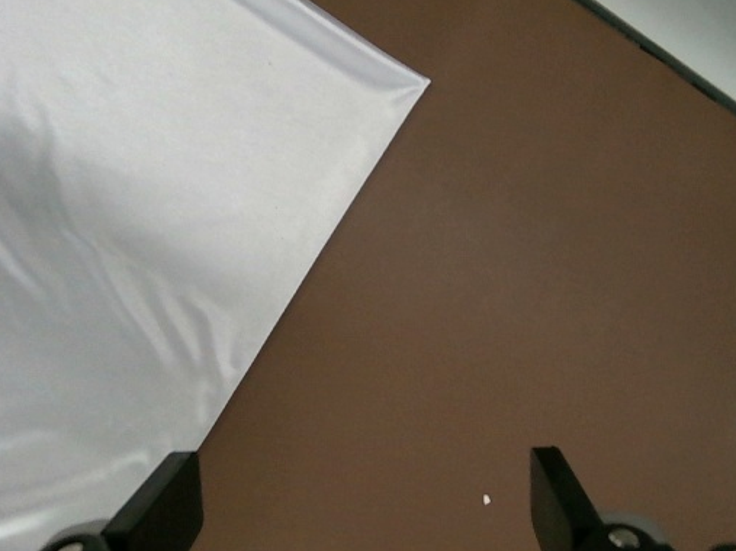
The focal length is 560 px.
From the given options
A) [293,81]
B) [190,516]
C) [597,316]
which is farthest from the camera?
[597,316]

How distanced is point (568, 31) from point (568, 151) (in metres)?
0.134

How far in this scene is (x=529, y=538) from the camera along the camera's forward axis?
2.085 ft

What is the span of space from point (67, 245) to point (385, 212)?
32.5cm

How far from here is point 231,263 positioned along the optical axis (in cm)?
59.4

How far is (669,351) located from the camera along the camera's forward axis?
630 mm

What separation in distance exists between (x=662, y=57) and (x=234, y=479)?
2.191 ft

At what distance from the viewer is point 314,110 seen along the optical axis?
0.587 m

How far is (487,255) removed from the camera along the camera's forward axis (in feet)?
2.002

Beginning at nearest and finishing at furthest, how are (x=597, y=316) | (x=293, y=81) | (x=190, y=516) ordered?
(x=190, y=516)
(x=293, y=81)
(x=597, y=316)

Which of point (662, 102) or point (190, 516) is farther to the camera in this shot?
point (662, 102)

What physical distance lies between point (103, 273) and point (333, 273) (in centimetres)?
23.3

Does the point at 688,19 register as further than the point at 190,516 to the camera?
Yes

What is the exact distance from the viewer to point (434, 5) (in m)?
0.587

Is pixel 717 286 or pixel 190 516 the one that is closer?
pixel 190 516

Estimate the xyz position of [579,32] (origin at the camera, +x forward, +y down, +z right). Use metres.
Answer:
(0.599, -0.271, 0.236)

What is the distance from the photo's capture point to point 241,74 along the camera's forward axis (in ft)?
1.904

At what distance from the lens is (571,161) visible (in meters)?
0.608

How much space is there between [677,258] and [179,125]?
0.567m

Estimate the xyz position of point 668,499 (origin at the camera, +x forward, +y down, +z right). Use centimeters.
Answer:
(64.2, 26.3, 35.2)

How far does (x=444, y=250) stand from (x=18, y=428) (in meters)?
0.475

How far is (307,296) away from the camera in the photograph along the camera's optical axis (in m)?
0.602

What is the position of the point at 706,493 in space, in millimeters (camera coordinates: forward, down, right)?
(644, 258, 399)
